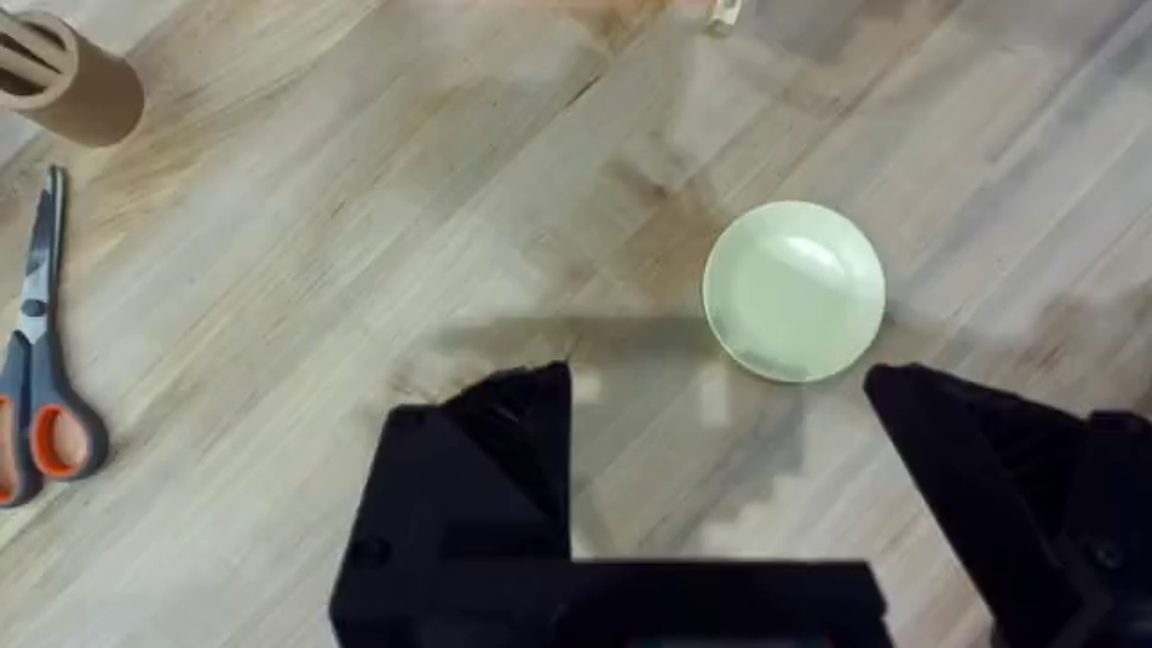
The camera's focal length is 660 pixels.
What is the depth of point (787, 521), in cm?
40.5
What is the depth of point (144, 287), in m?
0.414
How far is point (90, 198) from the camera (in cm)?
41.9
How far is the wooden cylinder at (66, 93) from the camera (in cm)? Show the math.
Physical size ≈ 5.7 cm
Edges: (50, 131), (89, 44)
Apparent size = √((89 − 50)² + (131 − 44)²) = 95 px
Depth = focal length × physical size ÷ apparent size = 660 × 5.7 ÷ 95 = 39.6 cm
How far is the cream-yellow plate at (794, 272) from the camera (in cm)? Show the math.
Physical size ≈ 11.3 cm
Edges: (702, 291), (884, 291)
Apparent size = 884 − 702 = 182 px
Depth = focal length × physical size ÷ apparent size = 660 × 11.3 ÷ 182 = 41.0 cm
